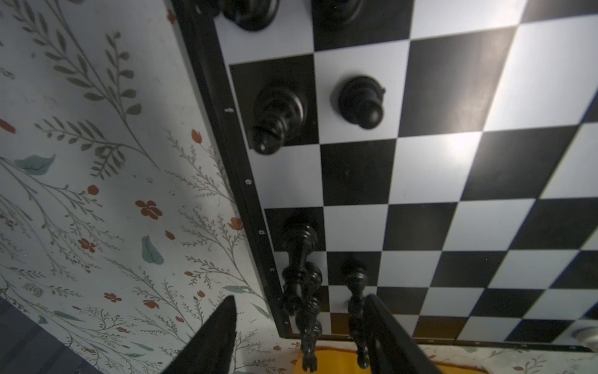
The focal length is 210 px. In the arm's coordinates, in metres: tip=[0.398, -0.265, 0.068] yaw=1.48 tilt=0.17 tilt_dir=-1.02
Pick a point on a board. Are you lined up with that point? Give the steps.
Board: at (455, 196)
Spot straight below the gripper: (305, 246)
Gap right in the image: about 0.069 m
Gap up in the image: about 0.037 m
Image right, in the arm's axes = (cos(yaw), sin(yaw)) = (cos(1.48), sin(1.48)) = (0.091, 0.996)
Image up, in the arm's axes = (-sin(yaw), cos(yaw)) = (-0.996, 0.091)
Move = gap right * image right + gap up * image up = 0.069 * (0.091, 0.996) + 0.037 * (-0.996, 0.091) = (-0.031, 0.072) m
Goal = tip + move = (0.398, -0.265) + (-0.031, 0.072) = (0.367, -0.193) m
Distance to move = sqrt((-0.031)^2 + 0.072^2) = 0.078 m
Lined up (within 0.02 m)? 0.078 >= 0.02, so no
